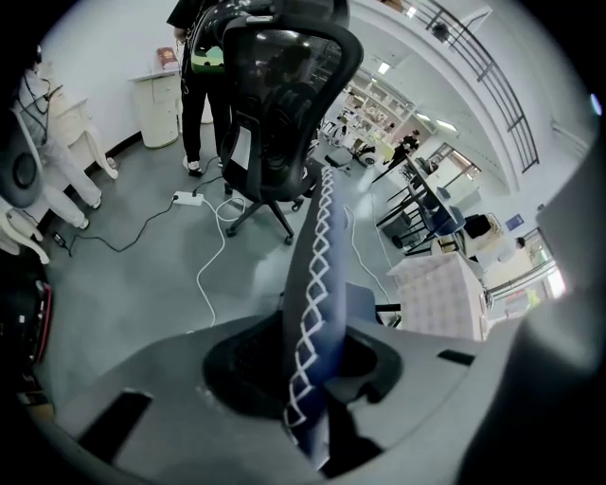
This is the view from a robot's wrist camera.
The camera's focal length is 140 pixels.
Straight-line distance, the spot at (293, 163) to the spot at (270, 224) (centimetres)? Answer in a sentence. The 3D distance between the spot at (293, 163) and the spot at (270, 224) comes to 59.1 centimeters.
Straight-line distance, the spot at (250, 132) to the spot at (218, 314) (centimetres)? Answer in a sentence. The 3D distance between the spot at (250, 132) and the spot at (218, 314) comes to 83.7 centimeters.
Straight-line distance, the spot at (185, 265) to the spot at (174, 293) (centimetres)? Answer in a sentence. The 3D distance between the spot at (185, 265) and the spot at (174, 293) comes to 16.4 centimeters.
